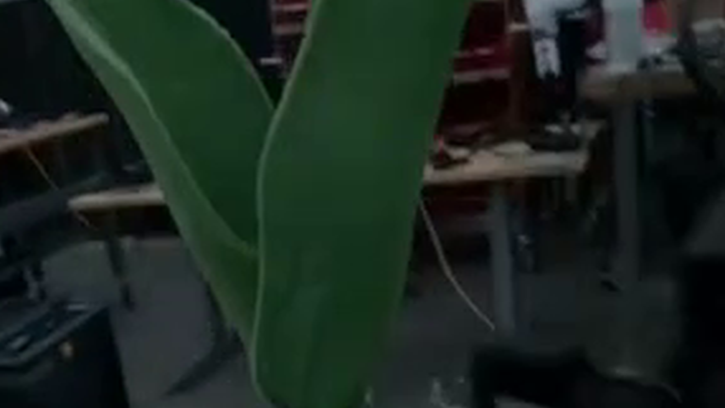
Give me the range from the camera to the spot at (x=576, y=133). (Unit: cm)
253.5 centimeters from the camera.

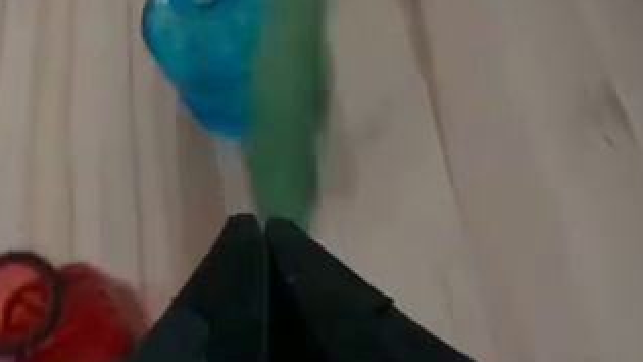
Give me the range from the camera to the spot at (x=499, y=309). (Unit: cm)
31.7 centimeters from the camera.

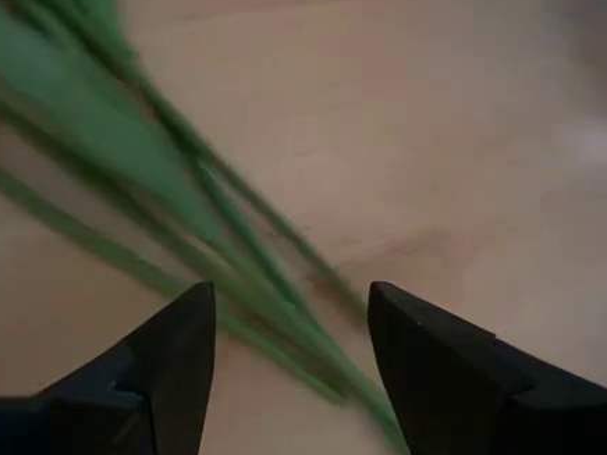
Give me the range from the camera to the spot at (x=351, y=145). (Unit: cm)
16.7 centimeters from the camera.

